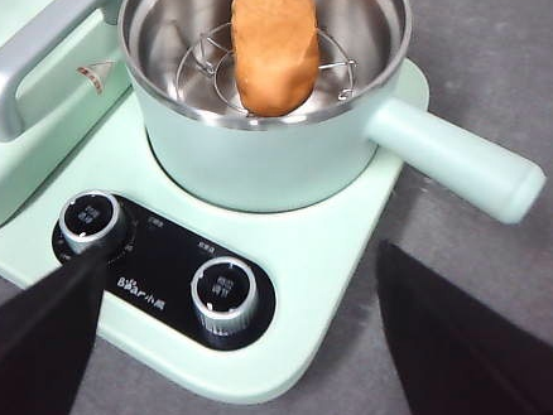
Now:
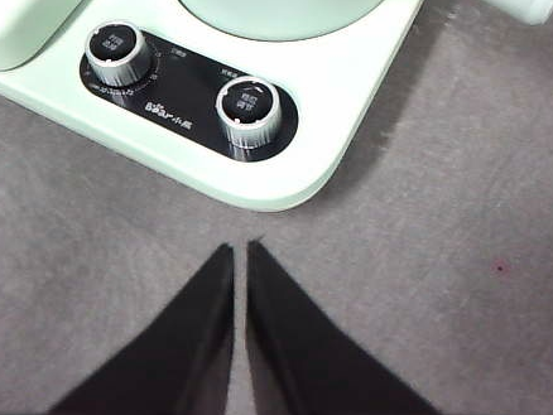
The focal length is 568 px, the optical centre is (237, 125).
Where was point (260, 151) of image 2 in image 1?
[235, 338]
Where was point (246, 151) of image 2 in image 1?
[221, 338]
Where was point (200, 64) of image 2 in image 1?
[177, 236]
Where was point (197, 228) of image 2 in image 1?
[166, 413]
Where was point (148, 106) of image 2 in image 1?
[120, 282]
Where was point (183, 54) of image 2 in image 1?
[160, 224]
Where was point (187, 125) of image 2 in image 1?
[160, 305]
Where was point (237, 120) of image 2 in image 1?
[212, 306]
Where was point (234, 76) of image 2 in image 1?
[211, 252]
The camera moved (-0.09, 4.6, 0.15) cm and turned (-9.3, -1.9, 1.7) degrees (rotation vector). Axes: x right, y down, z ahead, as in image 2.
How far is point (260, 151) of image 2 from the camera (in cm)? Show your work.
Match in image 1: (235, 338)
Lens distortion: small
Without the rotation = (235, 338) rotated by (9.3, 1.9, -1.7) degrees = (258, 238)
Disparity in y = 238 - 151 = 87 px
Pixels from centre = 238 - 125 = 113 px
Depth = (focal length * move down - pixels from centre * move ahead) / disparity = (568 * 4.6 - 113 * 0.15) / 87 = (2612.8 - 16.95) / 87 = 2595.85 / 87 = 29.8 cm
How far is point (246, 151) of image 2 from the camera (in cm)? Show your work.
Match in image 1: (221, 338)
Lens distortion: small
Without the rotation = (221, 338) rotated by (9.3, 1.9, -1.7) degrees = (245, 238)
Disparity in y = 238 - 151 = 87 px
Pixels from centre = 238 - 125 = 113 px
Depth = (focal length * move down - pixels from centre * move ahead) / disparity = (568 * 4.6 - 113 * 0.15) / 87 = (2612.8 - 16.95) / 87 = 2595.85 / 87 = 29.8 cm
